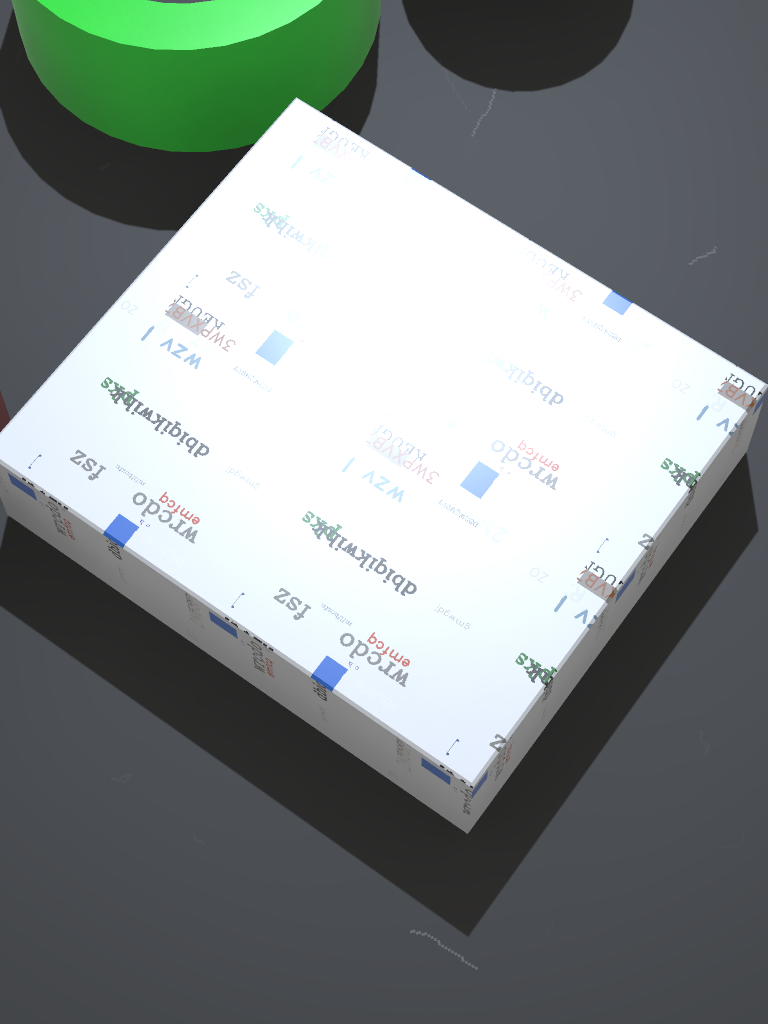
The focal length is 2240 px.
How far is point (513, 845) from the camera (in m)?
0.55
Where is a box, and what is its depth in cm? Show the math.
Position in the image: (378, 456)
Edge pixels: (138, 277), (626, 615)
Apparent span = sqrt((626 - 138)^2 + (615 - 277)^2) = 594 px
True span ≈ 15.0 cm
Distance from the camera = focal length * true span / apparent span = 2240 * 15.0 / 594 = 56.6 cm
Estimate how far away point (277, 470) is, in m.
0.55
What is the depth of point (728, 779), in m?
0.55
